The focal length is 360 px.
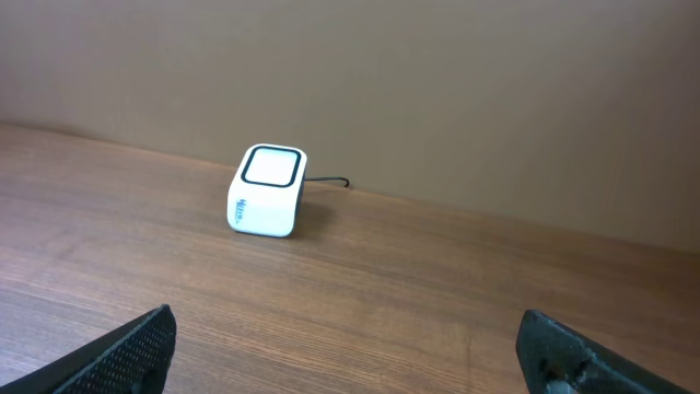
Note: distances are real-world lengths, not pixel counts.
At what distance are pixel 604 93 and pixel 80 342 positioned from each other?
0.684m

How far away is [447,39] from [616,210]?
1.268ft

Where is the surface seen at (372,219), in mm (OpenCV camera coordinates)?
(40, 36, 549)

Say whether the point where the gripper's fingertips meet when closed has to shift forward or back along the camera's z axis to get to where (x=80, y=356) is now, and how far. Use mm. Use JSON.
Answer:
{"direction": "back", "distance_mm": 29}

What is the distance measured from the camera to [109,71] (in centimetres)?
65.1

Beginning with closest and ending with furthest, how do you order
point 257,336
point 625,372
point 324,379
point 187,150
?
point 625,372
point 324,379
point 257,336
point 187,150

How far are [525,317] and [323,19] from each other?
1.793 feet

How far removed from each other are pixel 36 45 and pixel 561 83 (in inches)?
35.93

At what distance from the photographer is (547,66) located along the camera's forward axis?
0.505 meters

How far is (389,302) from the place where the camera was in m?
0.383

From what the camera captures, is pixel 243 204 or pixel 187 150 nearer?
pixel 243 204

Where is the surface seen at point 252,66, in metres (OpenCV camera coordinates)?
(-0.158, -0.217, 0.593)

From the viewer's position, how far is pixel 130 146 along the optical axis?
0.705 metres

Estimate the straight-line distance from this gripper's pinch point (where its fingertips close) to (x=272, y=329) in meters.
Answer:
0.262

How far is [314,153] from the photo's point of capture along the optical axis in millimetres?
635

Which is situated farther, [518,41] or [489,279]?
[518,41]

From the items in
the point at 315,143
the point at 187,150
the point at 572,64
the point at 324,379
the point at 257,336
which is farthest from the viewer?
the point at 187,150

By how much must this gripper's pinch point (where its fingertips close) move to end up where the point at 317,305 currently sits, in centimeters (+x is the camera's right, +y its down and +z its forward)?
(-2.9, 7.9, 27.2)

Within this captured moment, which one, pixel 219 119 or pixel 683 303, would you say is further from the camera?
pixel 219 119

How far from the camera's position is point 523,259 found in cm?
49.5

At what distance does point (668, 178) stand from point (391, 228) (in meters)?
0.429

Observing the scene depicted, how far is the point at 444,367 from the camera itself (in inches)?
12.42

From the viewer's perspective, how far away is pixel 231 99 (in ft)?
2.048

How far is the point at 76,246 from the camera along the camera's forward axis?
404 mm

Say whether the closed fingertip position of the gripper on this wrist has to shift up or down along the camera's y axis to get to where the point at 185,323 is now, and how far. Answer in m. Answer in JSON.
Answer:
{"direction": "down", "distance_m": 0.083}

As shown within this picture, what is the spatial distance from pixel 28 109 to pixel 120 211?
1.519ft

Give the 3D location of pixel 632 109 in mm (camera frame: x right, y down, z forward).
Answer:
(412, -124, 506)
